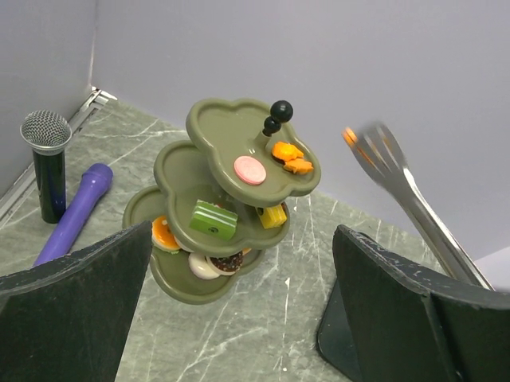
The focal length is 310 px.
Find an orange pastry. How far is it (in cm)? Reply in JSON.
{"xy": [163, 239], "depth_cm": 54.2}
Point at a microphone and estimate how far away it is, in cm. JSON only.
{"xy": [45, 130], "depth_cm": 36.0}
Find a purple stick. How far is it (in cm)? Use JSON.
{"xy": [96, 179], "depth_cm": 54.4}
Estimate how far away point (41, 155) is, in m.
0.379
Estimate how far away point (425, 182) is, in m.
0.770
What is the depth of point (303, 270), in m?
0.679
